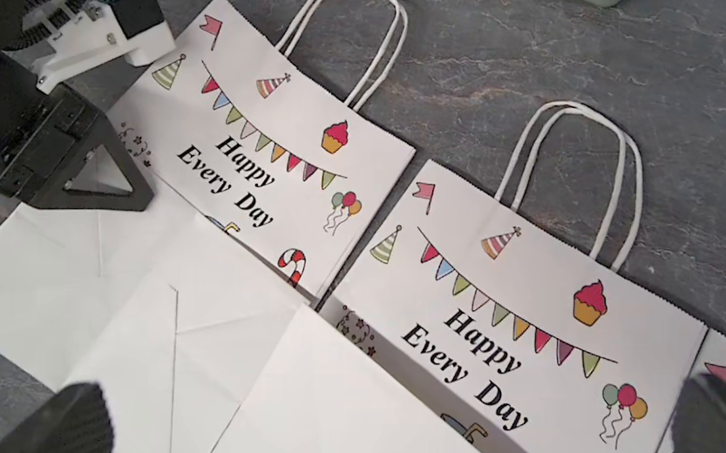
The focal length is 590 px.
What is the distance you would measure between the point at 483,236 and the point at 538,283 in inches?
1.86

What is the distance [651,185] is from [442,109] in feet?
0.55

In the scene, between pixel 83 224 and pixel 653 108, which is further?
pixel 83 224

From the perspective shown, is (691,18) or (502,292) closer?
(502,292)

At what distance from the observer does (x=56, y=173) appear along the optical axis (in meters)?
0.39

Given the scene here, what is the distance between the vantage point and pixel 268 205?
0.47 meters

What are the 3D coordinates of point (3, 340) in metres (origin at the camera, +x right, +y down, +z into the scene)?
(-0.265, 0.073, 0.470)

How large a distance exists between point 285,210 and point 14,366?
21.7 centimetres

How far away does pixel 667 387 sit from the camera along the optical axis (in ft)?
1.20

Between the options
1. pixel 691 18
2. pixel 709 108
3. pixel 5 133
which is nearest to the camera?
pixel 5 133

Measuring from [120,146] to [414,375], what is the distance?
0.840 ft

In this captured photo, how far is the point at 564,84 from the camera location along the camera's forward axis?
0.46 m

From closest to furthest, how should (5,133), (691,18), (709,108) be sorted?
(5,133) < (709,108) < (691,18)

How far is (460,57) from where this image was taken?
49.1 cm

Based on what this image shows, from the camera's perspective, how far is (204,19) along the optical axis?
54.3 cm

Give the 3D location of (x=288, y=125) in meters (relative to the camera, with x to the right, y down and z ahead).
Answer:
(-0.062, -0.083, 0.493)

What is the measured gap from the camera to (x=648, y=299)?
381 mm

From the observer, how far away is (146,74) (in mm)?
541

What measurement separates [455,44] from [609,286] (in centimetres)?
22.7

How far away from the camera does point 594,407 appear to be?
0.37 m

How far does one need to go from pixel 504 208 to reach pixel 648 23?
8.30 inches

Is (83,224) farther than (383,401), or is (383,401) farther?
(83,224)

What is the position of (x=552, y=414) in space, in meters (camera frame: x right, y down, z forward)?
(0.116, 0.101, 0.378)
